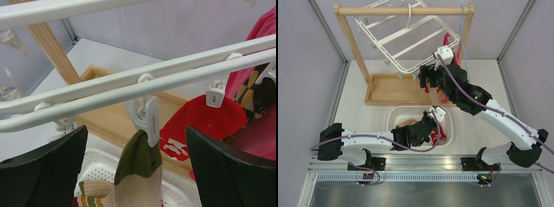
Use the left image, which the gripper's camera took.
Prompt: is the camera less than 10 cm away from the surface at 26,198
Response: yes

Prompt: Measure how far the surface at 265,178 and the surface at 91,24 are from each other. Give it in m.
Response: 0.843 m

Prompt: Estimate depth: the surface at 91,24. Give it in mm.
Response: 762 mm

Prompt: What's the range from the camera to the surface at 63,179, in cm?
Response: 9.8 cm

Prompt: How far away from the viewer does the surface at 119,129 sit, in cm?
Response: 57.2 cm

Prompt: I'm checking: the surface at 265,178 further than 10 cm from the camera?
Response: no

